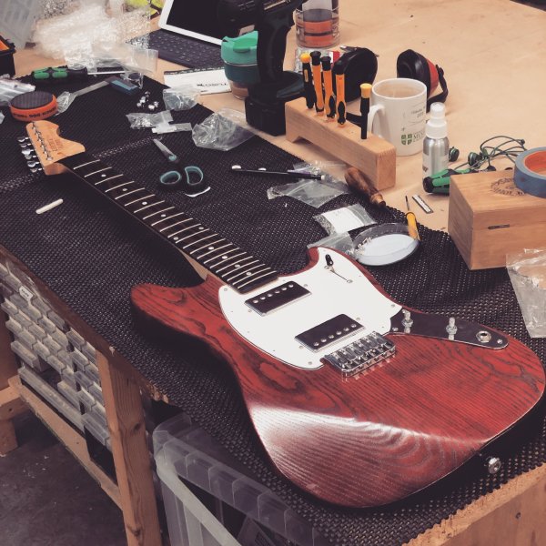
| the screwdriver at (65,75) vs the metal hardware part at (442,332) nearer camera | the metal hardware part |
| measured depth of the guitar bridge at (361,354) | 1.54 m |
| camera range to the white coffee mug at (399,114) | 1.97 m |
| line length the screwdriver at (65,75) to the white coffee mug at (399,114) | 0.64 m |
| nearest to cam (the surface at (530,16)|the surface at (298,131)) | the surface at (298,131) |
| the clear plastic bag at (308,191) distance from lens | 1.93 m |
| the surface at (207,395) depth from viewpoint | 1.59 m |
| estimated depth of the surface at (51,258) | 1.83 m |
